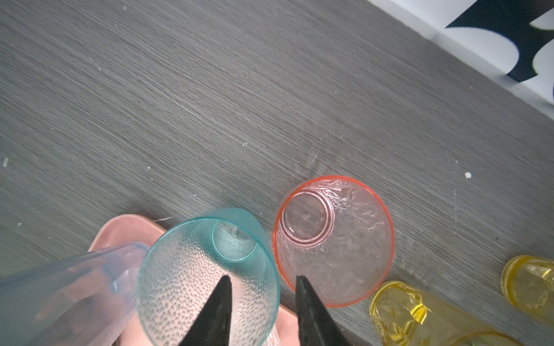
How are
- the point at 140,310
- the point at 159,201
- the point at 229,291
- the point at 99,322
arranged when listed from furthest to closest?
the point at 159,201
the point at 99,322
the point at 140,310
the point at 229,291

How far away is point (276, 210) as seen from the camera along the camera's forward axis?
22.2 cm

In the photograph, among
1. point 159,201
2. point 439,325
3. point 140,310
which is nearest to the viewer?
point 140,310

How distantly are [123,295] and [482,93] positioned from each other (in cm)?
41.6

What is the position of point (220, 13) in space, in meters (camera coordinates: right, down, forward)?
(-0.052, -0.177, 0.227)

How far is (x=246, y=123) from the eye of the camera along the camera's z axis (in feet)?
0.735

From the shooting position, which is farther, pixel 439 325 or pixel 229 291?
pixel 439 325

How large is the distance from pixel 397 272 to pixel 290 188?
15.3cm

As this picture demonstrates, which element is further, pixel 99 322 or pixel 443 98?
pixel 443 98

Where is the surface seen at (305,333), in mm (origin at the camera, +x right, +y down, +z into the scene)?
(16, 60, 78)

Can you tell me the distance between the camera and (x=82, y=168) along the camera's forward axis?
22.0 centimetres

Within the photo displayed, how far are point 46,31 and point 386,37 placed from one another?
0.396 metres

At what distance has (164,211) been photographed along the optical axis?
8.66 inches

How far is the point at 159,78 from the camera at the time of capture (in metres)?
0.224

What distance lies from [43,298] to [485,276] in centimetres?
40.0

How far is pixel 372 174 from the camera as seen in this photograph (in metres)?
0.225

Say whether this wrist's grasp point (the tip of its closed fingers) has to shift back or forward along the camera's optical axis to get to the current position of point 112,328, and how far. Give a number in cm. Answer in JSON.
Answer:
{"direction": "forward", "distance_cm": 4.5}

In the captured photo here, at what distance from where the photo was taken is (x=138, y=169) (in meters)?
0.221

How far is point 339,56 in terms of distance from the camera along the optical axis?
228 mm

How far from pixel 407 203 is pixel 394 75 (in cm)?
14.1

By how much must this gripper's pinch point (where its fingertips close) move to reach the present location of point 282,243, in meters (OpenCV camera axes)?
(0.020, 0.021, 0.121)

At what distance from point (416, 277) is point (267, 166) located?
0.210 m

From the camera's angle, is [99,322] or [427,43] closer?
[99,322]

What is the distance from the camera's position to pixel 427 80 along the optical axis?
22.9 centimetres

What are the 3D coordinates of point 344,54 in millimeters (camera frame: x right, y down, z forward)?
(93, -132, 228)

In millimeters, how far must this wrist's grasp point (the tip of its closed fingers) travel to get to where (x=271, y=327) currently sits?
32

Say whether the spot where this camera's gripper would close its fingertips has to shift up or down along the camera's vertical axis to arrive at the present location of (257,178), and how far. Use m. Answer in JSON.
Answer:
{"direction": "up", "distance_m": 0.046}
